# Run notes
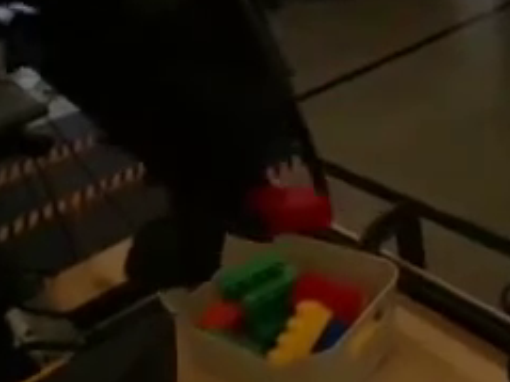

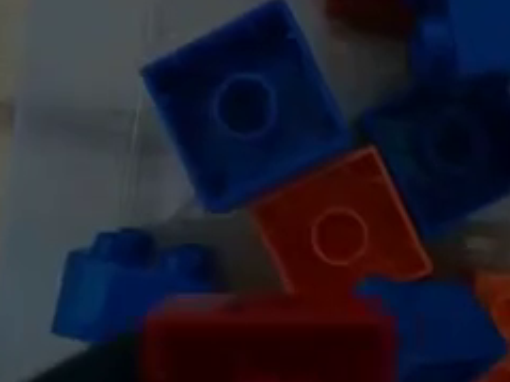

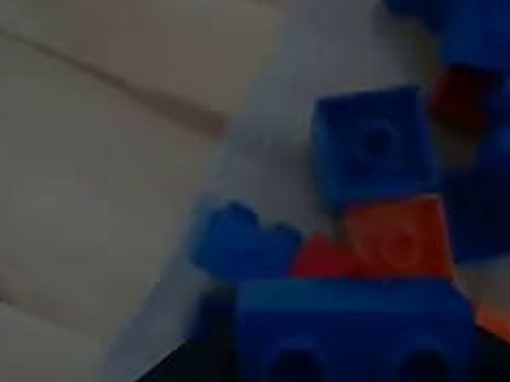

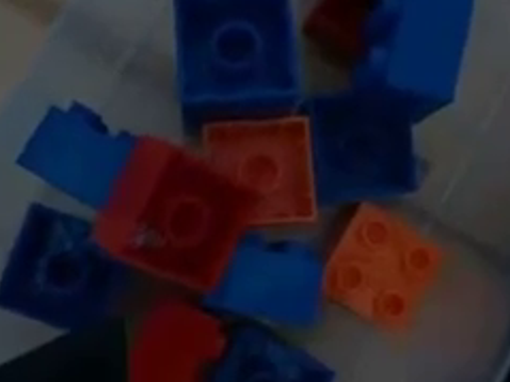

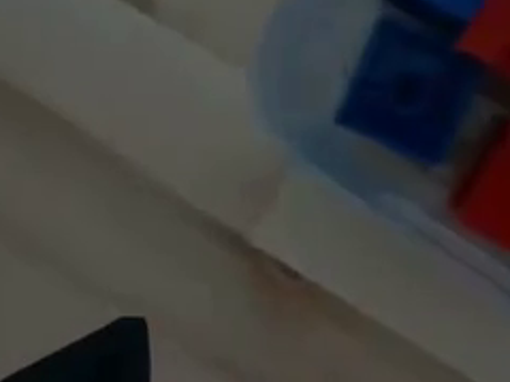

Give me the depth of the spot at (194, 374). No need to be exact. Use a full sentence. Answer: The estimated depth of the spot at (194, 374) from the camera is 0.2 metres.
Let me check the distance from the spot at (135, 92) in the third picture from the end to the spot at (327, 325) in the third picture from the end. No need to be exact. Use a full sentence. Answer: As the crow flies, the spot at (135, 92) in the third picture from the end to the spot at (327, 325) in the third picture from the end is 0.2 metres.
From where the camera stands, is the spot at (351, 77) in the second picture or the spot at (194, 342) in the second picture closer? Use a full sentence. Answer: Looking at the spot at (351, 77) in the second picture and the spot at (194, 342) in the second picture, the camera sits closer to the spot at (194, 342) in the second picture.
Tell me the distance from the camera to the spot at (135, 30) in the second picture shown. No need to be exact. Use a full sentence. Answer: The spot at (135, 30) in the second picture shown is at a depth of 0.2 metres.
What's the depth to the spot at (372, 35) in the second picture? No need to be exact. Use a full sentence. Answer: The spot at (372, 35) in the second picture appears at a camera distance of 0.2 metres.
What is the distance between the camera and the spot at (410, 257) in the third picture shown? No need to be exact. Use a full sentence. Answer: Relative to the camera, the spot at (410, 257) in the third picture shown sits at a depth of 0.2 metres.
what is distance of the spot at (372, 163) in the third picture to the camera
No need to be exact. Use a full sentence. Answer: Looking through the camera, the spot at (372, 163) in the third picture is about 0.2 metres away.
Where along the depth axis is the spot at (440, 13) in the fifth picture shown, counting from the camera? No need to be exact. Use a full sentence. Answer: From the lens, the spot at (440, 13) in the fifth picture shown is about 0.2 metres away.
